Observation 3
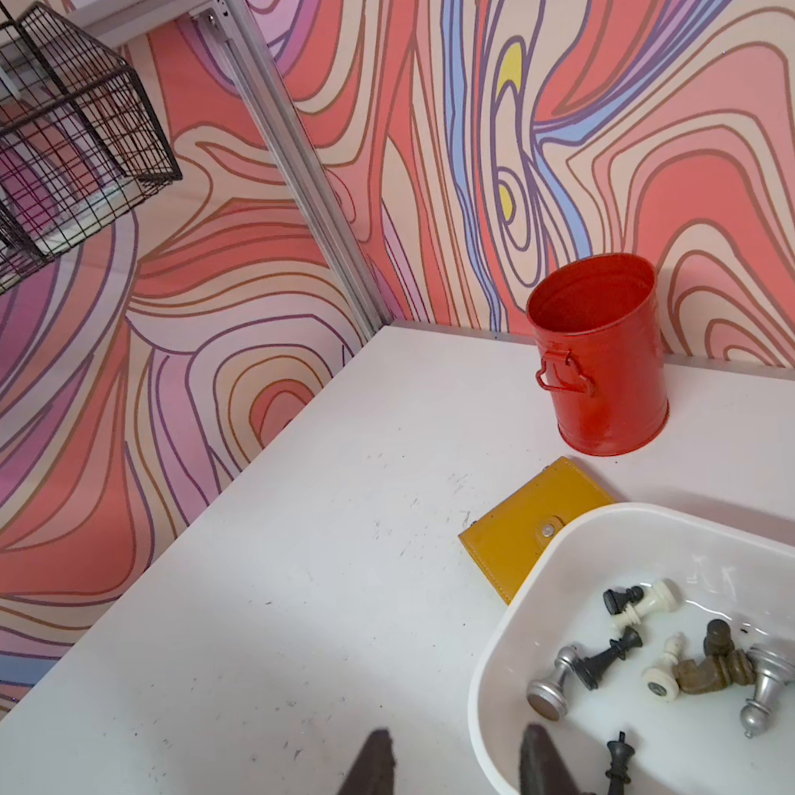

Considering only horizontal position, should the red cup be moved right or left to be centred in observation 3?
left
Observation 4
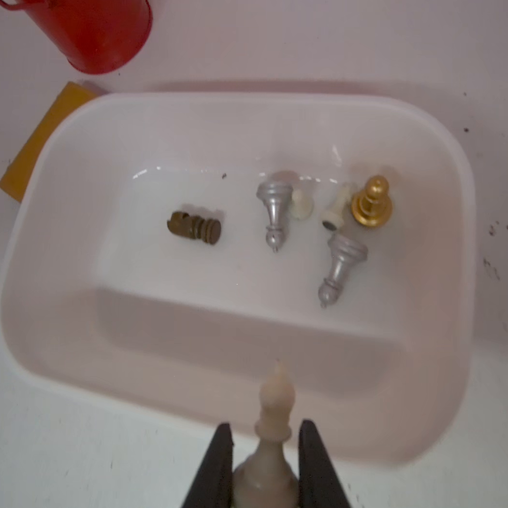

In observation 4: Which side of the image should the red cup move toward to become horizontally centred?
right
